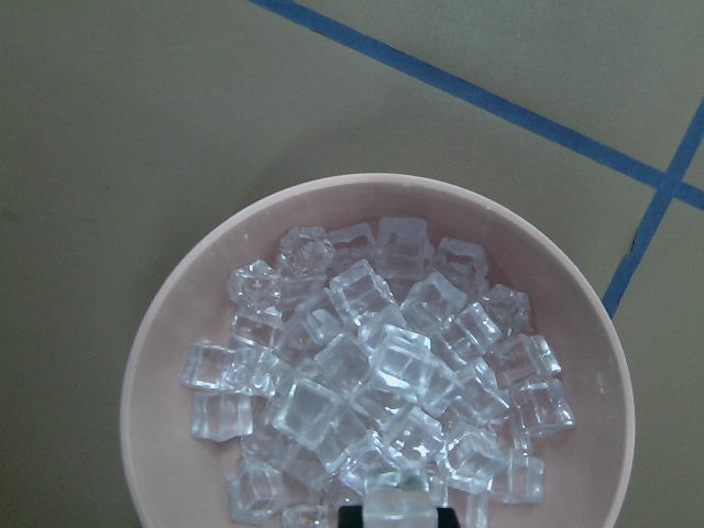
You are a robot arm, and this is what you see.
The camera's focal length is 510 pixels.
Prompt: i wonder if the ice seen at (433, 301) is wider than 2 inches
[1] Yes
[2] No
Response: [2] No

